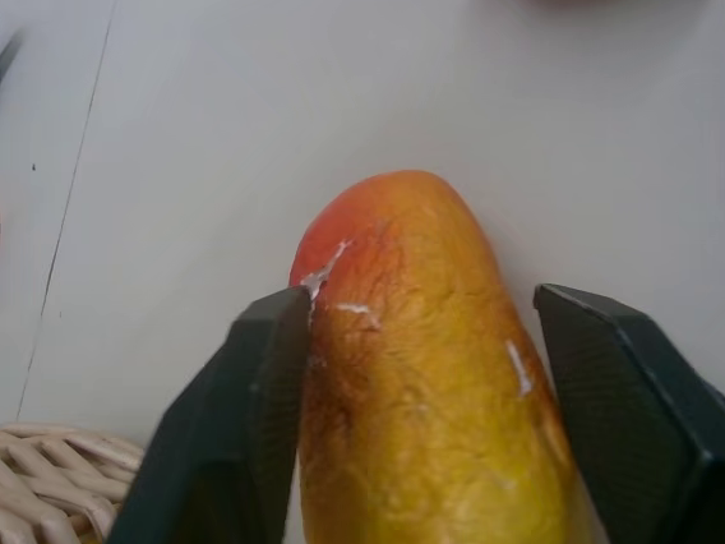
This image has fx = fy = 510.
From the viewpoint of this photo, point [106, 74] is 11 inches away.
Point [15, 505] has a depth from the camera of 4 inches.
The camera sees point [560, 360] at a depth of 3 inches.
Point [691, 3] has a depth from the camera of 5 inches.
